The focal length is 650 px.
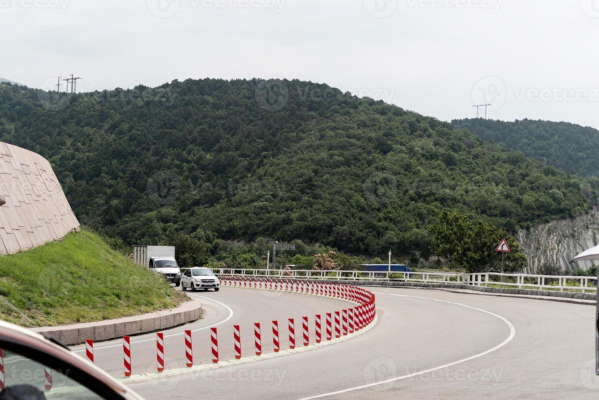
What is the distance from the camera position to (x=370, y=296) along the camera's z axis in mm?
24781

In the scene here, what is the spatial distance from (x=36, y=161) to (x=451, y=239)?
35081 mm

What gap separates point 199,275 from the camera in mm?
41625

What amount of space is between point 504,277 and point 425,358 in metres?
36.0

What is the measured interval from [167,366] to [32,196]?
15.0 m

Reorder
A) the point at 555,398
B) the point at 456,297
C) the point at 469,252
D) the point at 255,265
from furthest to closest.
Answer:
the point at 255,265 > the point at 469,252 > the point at 456,297 > the point at 555,398

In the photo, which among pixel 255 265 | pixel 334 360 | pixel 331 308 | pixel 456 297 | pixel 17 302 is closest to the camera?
pixel 334 360

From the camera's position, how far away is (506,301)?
2944 centimetres

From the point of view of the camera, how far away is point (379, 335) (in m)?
17.6

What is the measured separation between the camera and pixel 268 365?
12328 mm

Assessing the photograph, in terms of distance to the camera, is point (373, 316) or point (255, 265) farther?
point (255, 265)

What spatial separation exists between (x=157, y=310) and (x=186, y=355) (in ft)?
31.5

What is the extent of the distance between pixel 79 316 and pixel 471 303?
18.3m

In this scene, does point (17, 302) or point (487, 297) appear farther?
point (487, 297)

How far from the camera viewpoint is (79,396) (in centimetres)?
274

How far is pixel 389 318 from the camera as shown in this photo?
2277cm

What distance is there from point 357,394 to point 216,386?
224 centimetres

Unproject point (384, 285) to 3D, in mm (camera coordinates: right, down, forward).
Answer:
(6242, 6227, 47406)

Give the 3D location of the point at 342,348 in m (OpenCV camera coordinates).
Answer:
(1.00, 3.43, 14.94)

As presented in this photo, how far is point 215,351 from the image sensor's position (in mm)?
12352

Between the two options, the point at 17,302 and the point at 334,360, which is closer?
the point at 334,360

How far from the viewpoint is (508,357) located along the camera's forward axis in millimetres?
12906

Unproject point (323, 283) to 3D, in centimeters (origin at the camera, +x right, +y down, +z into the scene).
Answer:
(168, 593, 4584)
